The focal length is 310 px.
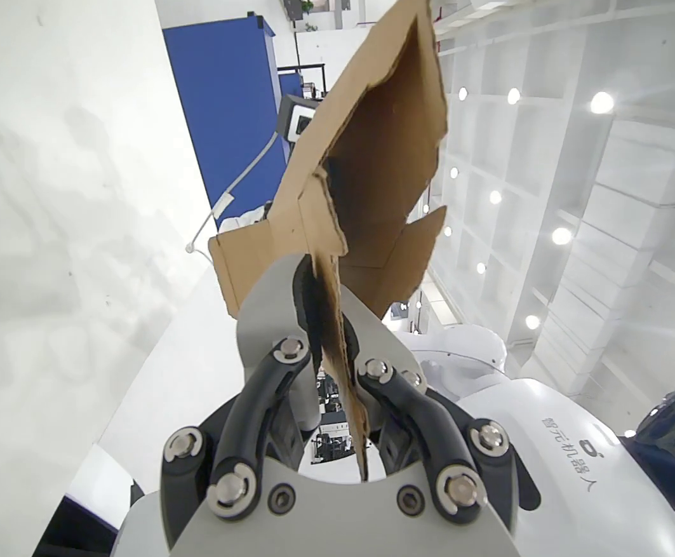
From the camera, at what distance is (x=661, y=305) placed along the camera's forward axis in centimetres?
365.0

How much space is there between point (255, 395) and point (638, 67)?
5687 mm

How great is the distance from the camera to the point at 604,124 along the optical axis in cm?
405.6

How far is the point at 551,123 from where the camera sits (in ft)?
15.428

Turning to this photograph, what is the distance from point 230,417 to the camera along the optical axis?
0.072 m

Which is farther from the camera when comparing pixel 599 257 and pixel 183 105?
pixel 599 257

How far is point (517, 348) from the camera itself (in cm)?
632.5

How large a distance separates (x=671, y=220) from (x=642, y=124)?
4.198ft

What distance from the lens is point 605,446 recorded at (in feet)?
0.937

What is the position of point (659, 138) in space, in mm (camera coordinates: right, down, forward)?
(3919, -1726, 3338)

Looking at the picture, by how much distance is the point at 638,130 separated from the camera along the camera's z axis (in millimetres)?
3563

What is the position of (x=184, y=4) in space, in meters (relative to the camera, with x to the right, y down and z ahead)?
(-1.176, -2.103, 2.266)

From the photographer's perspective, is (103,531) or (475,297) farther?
(475,297)

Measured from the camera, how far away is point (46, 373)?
0.801 feet

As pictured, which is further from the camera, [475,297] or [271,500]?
[475,297]

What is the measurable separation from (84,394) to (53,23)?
364mm

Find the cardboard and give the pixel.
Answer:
(381, 154)

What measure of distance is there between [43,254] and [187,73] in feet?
2.785
